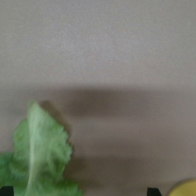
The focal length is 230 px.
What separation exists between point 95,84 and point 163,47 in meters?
0.08

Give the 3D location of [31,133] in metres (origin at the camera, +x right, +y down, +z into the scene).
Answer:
(-0.060, 0.032, 0.201)

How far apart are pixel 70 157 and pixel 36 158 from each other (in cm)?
3.7

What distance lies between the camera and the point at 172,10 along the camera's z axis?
0.22m

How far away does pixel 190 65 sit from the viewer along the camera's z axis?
227 millimetres

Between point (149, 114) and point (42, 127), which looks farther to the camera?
point (149, 114)

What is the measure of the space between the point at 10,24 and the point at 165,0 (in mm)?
150

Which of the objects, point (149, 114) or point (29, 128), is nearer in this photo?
point (29, 128)

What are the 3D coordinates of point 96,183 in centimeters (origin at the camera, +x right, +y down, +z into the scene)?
(-0.2, 9.3, 24.0)

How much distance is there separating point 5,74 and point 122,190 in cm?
17.3

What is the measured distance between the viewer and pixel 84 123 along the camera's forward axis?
0.23 meters

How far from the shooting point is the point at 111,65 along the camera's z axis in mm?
226

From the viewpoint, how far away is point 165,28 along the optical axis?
0.22 metres

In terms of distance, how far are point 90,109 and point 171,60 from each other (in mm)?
94

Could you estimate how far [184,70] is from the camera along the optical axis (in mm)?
228

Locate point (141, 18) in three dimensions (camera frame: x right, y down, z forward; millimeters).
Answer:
(42, -76, 221)

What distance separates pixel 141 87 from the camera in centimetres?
22.9

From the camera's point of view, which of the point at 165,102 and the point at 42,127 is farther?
the point at 165,102

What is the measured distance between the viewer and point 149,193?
13.5 centimetres

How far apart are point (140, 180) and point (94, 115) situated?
3.47 inches

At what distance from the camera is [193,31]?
223mm
